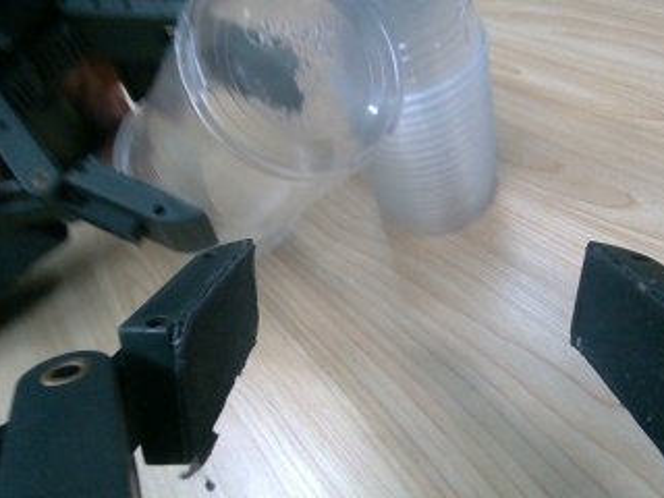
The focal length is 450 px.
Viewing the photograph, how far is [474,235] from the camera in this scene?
236 millimetres

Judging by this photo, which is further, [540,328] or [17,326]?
[17,326]

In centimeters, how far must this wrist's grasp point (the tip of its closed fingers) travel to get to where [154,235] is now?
7.7

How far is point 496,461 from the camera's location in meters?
0.173

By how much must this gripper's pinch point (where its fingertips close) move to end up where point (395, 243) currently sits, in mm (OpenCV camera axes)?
(17, -9, 139)

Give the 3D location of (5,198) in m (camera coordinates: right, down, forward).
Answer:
(-0.095, -0.015, 0.139)

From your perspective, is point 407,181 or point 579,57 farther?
point 579,57

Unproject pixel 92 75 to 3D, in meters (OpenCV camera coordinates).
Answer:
(-0.093, -0.068, 0.185)

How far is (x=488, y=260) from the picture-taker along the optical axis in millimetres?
225

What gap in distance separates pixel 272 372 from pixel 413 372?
7.2cm

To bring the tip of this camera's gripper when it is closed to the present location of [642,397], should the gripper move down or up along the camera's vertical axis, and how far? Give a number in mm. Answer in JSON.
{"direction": "down", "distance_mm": 20}

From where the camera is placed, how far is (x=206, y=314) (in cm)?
7.4

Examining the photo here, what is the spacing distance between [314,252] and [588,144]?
169mm

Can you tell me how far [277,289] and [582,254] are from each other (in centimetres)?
16.1

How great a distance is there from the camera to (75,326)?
0.964ft

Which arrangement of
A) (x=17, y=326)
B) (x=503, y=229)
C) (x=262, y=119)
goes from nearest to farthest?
(x=262, y=119) < (x=503, y=229) < (x=17, y=326)

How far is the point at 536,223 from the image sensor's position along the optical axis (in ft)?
0.745

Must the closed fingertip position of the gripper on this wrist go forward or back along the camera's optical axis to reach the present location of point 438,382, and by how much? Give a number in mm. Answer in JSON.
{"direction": "forward", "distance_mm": 87}

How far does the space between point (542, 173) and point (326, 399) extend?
0.168m

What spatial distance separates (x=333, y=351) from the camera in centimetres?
22.5

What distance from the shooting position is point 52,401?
58mm

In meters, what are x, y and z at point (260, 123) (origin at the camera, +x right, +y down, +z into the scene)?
(-0.014, -0.025, 0.092)

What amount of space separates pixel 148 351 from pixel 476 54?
166mm

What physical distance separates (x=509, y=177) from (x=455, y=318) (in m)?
0.093

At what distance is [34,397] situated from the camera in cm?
5.9

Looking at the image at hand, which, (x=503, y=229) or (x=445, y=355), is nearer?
(x=445, y=355)

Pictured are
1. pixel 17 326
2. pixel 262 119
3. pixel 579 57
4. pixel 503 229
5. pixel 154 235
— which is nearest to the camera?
pixel 262 119
